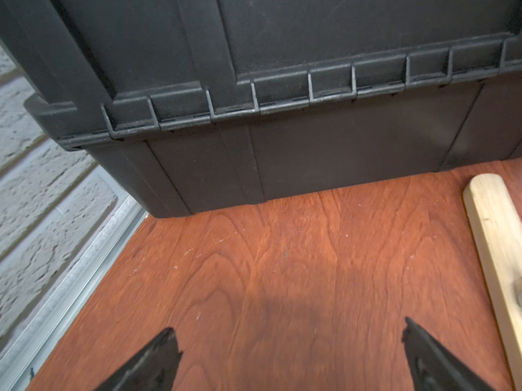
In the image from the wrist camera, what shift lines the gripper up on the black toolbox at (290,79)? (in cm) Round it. Left by 0 centimeters, up by 9 centimeters
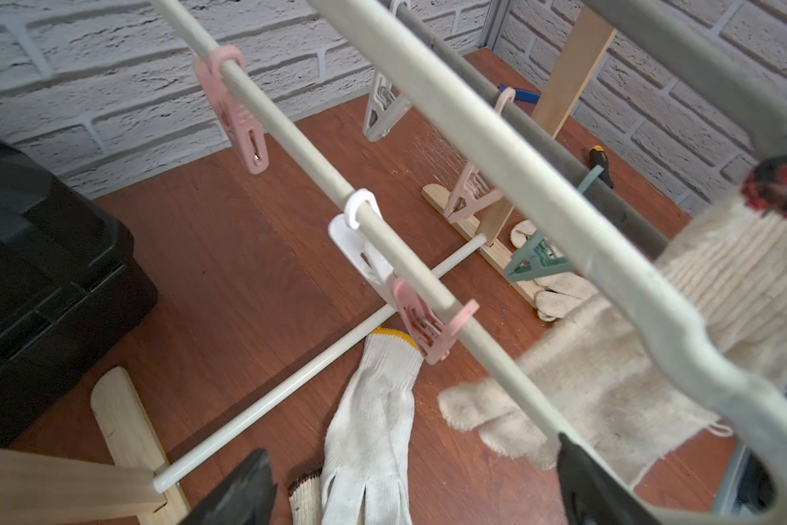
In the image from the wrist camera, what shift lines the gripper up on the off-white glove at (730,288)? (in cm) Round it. Right by 10 centimeters, up by 3 centimeters
